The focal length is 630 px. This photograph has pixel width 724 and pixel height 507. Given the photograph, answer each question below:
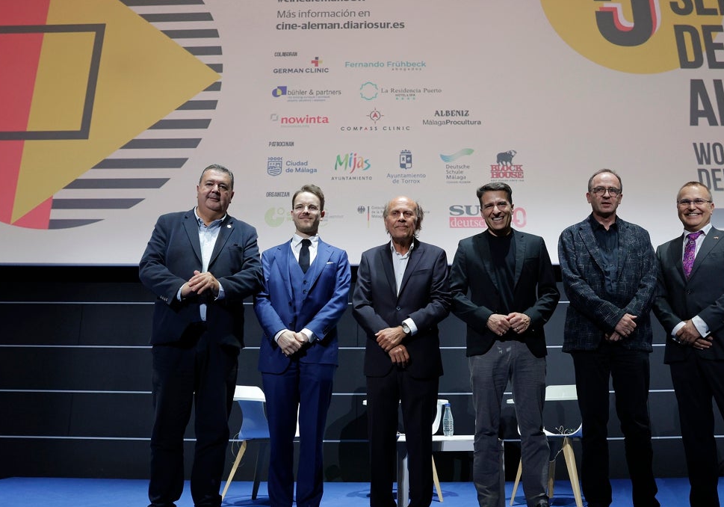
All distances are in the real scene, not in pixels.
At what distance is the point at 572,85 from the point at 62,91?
12.3ft

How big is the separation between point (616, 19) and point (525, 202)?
1.61m

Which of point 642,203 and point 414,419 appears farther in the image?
point 642,203

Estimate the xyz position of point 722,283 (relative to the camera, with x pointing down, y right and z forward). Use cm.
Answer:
(14, 169, 286)

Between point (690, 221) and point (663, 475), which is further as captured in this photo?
point (663, 475)

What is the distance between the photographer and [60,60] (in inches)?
187

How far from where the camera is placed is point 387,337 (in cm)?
280

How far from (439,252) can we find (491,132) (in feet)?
5.66

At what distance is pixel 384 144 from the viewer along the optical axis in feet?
14.6

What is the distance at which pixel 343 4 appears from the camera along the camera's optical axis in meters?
4.72

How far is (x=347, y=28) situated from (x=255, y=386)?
106 inches

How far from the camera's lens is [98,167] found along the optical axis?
458cm

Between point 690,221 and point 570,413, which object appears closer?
point 690,221

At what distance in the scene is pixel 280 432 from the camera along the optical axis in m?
2.93

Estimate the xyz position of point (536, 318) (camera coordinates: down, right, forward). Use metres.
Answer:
(0.29, 0.79, 2.82)

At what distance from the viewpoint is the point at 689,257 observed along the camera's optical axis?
2995mm

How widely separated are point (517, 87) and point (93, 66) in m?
3.15

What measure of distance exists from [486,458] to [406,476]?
1.59 ft

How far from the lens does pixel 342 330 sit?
5.01 m

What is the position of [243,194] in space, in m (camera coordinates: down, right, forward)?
(-0.42, -0.83, 4.47)

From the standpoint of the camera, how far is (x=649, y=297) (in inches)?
112
